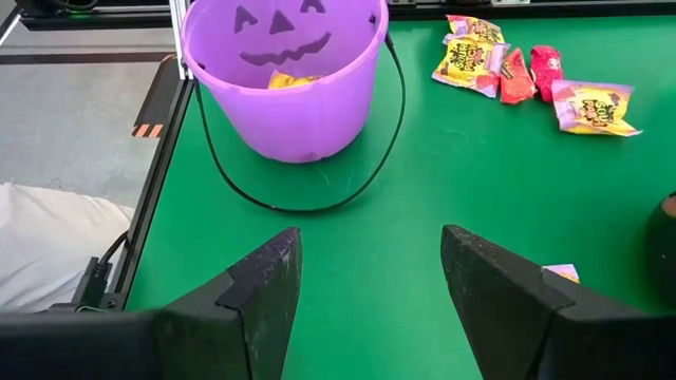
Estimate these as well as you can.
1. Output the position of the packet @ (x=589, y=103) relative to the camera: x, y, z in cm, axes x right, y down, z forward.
[27.9, -9.2, 37.3]
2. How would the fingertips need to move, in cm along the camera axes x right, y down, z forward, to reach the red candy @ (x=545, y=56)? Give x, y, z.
[24.0, -17.6, 29.8]
